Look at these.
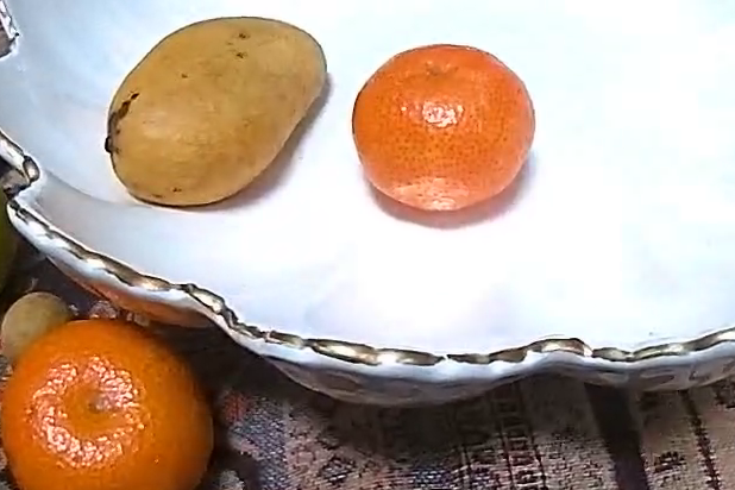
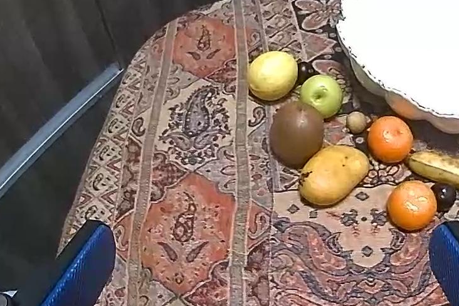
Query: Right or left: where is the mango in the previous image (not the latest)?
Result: left
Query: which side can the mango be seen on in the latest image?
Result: right
